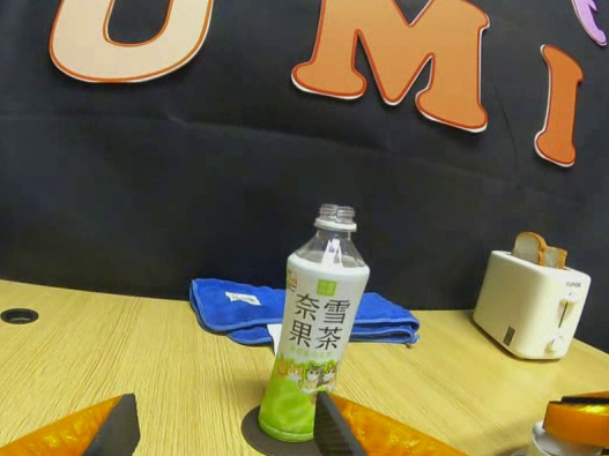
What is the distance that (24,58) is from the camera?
1.178ft

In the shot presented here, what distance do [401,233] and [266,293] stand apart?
0.246m

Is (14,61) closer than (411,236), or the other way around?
(14,61)

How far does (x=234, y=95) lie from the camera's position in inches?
18.41

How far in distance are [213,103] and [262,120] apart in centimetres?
7.3

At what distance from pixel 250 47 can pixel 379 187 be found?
299 millimetres

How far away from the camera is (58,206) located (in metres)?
0.434

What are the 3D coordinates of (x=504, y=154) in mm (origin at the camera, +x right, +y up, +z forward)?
(373, 153, 595)

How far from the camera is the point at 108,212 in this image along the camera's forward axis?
46.1 cm

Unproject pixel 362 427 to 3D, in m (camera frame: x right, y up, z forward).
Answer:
(0.023, -0.074, 0.106)

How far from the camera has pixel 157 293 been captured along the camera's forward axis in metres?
0.503

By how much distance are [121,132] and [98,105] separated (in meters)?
0.056

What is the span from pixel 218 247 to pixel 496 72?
595 mm

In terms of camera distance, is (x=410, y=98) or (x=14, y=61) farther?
(x=410, y=98)

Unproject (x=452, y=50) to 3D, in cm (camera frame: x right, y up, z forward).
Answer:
(26.4, 33.2, 51.7)

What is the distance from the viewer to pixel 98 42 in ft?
1.261

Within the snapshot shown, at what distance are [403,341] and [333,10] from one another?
53.6cm

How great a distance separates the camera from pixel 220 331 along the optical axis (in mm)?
412

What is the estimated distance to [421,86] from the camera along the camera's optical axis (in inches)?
20.75

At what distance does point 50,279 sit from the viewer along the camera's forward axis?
0.447 meters
